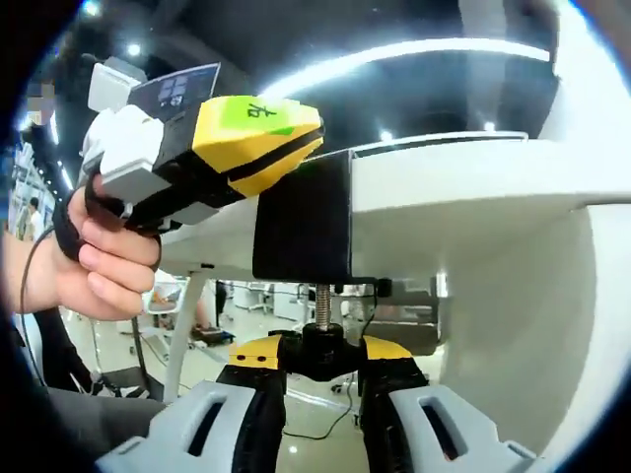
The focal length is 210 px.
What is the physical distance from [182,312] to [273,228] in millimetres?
699

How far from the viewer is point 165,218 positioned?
0.09 meters

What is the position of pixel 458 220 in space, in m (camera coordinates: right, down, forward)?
(0.058, -0.008, 0.078)

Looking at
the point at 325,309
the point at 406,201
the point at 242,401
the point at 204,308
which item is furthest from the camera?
the point at 204,308

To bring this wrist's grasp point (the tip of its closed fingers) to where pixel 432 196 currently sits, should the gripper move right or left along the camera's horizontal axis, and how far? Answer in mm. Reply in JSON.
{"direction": "right", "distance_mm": 27}

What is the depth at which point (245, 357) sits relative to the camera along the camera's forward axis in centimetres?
7.7

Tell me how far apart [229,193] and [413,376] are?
0.351 ft

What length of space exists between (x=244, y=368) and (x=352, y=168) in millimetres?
94

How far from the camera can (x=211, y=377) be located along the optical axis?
949mm

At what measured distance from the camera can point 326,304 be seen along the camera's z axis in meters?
0.10

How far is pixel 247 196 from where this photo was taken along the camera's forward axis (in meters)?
0.09

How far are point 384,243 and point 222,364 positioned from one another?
5.289 feet

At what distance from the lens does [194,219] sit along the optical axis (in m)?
0.10

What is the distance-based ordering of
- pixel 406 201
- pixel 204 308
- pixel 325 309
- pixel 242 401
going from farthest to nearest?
pixel 204 308, pixel 325 309, pixel 406 201, pixel 242 401

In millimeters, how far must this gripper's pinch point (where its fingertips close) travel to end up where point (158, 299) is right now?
1546

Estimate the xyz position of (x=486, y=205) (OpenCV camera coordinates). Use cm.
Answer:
(6.2, -1.2, 6.2)

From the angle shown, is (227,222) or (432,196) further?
(227,222)

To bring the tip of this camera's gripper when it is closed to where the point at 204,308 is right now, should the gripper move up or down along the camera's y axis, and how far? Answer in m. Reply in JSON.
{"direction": "down", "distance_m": 0.610}

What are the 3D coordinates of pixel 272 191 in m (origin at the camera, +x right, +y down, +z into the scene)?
(-0.024, -0.020, 0.089)

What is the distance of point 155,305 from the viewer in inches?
39.92

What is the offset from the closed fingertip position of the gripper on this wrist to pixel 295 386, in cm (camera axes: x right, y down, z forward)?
(-19.4, 84.9, 88.9)

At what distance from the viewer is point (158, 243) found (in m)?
0.10

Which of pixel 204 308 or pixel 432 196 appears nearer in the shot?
pixel 432 196

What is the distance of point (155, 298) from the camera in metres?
1.03

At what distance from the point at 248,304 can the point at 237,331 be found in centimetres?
97.4

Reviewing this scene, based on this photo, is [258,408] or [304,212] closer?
[258,408]

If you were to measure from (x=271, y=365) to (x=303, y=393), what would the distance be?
1.21 meters
